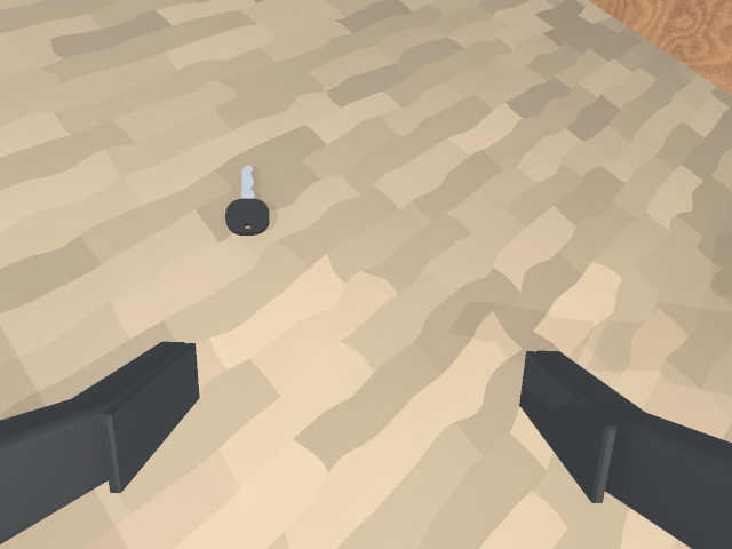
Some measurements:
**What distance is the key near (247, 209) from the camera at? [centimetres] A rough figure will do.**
22 cm.

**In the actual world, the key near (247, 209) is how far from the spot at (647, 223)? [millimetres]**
287 mm.

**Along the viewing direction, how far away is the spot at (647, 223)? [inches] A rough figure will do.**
11 in.

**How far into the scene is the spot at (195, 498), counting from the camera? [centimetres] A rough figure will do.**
15 cm.

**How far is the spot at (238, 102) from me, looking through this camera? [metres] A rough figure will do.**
0.26 m.

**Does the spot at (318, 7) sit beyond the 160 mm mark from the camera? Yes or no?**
Yes.

